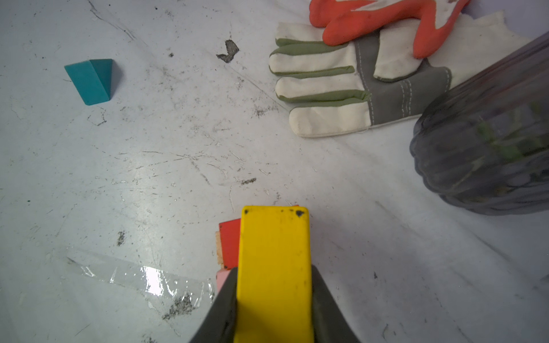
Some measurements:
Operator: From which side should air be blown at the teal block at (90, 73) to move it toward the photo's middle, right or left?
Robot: Left.
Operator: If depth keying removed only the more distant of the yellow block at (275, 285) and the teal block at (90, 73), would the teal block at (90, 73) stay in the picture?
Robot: No.
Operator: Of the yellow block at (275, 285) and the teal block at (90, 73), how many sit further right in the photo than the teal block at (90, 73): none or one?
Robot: One.
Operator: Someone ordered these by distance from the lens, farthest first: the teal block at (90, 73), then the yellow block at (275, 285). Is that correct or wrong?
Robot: Correct.
